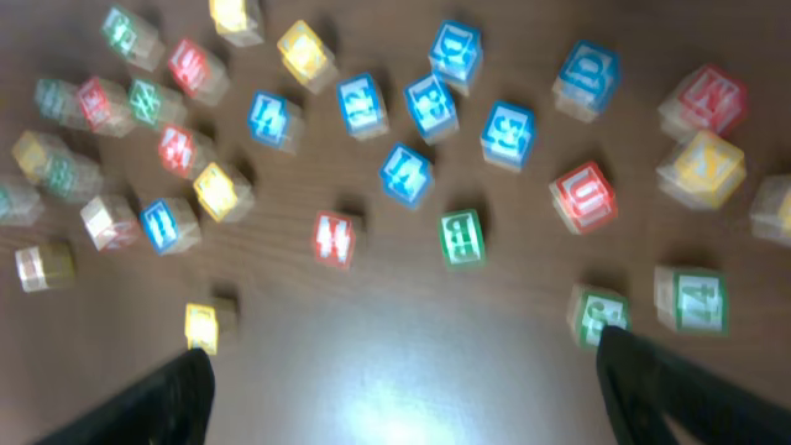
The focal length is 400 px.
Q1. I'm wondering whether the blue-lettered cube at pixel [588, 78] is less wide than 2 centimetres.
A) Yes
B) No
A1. B)

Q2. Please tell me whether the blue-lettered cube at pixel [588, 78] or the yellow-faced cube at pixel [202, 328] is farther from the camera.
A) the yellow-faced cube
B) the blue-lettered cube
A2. A)

